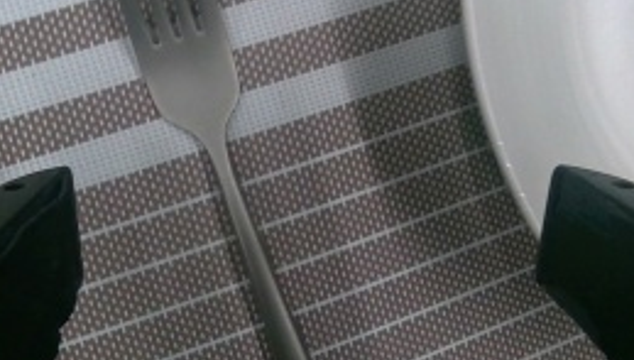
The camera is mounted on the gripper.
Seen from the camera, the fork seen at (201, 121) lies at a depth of 137 millimetres.
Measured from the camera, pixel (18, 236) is 69 millimetres away.
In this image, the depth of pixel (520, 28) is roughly 124 millimetres.
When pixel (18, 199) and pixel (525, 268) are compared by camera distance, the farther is pixel (525, 268).
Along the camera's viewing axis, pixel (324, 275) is 150 millimetres out.
